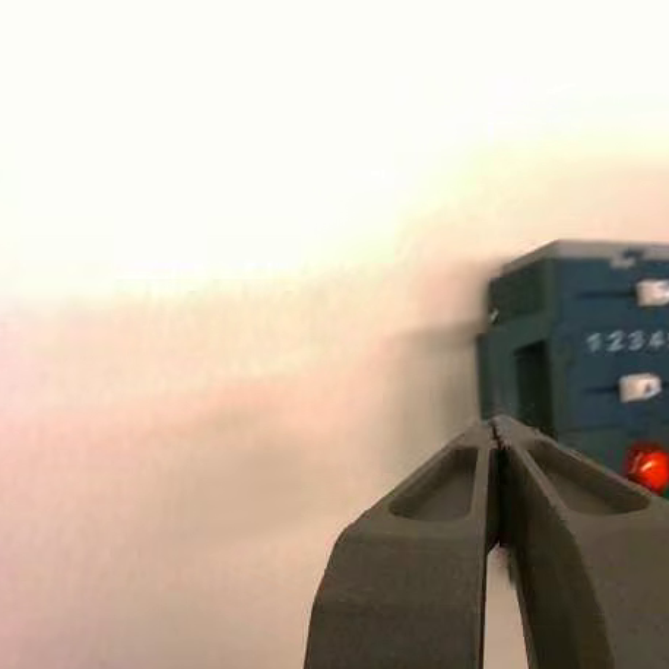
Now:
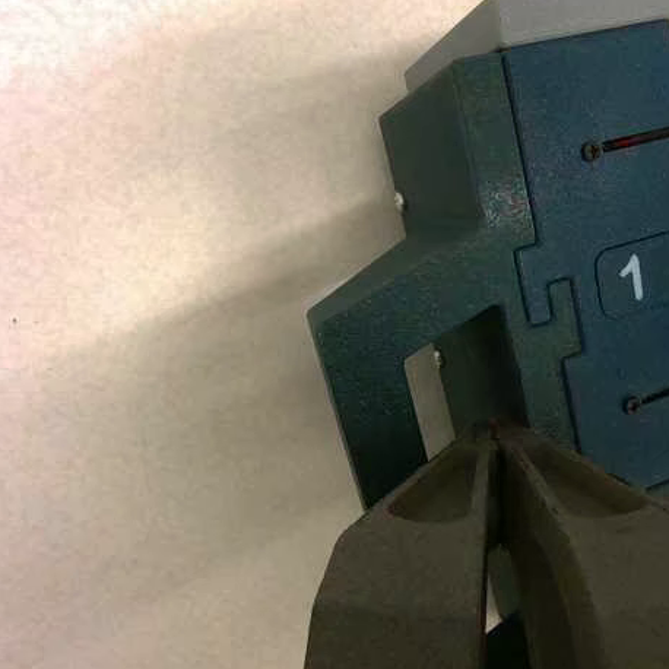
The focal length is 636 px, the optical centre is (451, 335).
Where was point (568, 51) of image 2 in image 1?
[576, 262]
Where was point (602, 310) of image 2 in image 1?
[581, 351]
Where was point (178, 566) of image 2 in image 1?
[350, 478]
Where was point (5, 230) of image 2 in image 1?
[324, 297]
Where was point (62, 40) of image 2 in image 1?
[367, 230]
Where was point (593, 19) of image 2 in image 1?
[585, 254]
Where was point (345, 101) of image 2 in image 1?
[471, 275]
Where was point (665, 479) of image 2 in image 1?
[600, 427]
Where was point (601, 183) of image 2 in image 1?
[583, 306]
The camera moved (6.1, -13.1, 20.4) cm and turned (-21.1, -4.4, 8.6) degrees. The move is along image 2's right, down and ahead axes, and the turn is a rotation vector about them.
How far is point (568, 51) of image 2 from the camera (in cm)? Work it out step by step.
In image 1: (576, 262)
Lens distortion: small
With the camera's turn undone = (576, 262) rotated by (21.1, 4.4, -8.6) degrees = (614, -28)
Shift in y = -28 - 51 = -79 px
Pixels from centre = -28 - 335 = -363 px
Depth = (focal length * move down - pixels from centre * move ahead) / shift = (636 * (-13.1) - (-363) * 20.4) / (-79) = (-8331.6 - (-7405.2)) / (-79) = -926.4 / (-79) = 11.7 cm
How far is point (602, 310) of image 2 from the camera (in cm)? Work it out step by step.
In image 1: (581, 351)
Lens distortion: small
With the camera's turn undone = (581, 351) rotated by (21.1, 4.4, -8.6) degrees = (626, 80)
Shift in y = 80 - 310 = -230 px
Pixels from centre = 80 - 335 = -255 px
Depth = (focal length * move down - pixels from centre * move ahead) / shift = (636 * (-13.1) - (-255) * 20.4) / (-230) = (-8331.6 - (-5202)) / (-230) = -3129.6 / (-230) = 13.6 cm
